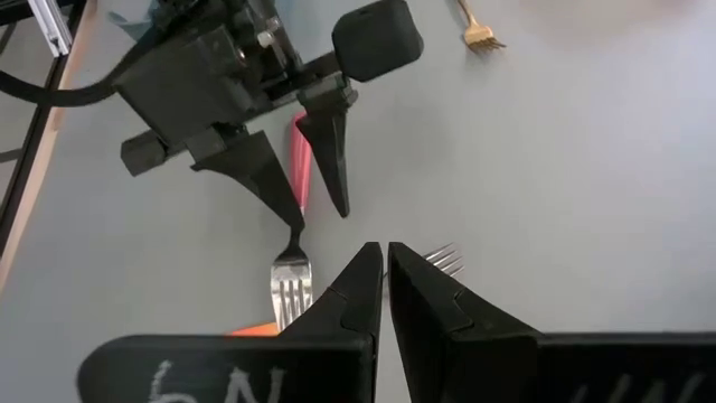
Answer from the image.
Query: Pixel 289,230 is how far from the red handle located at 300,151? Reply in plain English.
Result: Straight line: 6.4 centimeters.
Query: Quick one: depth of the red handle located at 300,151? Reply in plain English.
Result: It's 28.6 centimeters away.
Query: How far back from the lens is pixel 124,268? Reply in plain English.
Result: Roughly 27.8 centimeters.
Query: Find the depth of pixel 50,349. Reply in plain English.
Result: 25.9 centimeters from the camera.
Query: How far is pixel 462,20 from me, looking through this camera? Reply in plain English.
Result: The camera is 33.2 centimeters from pixel 462,20.
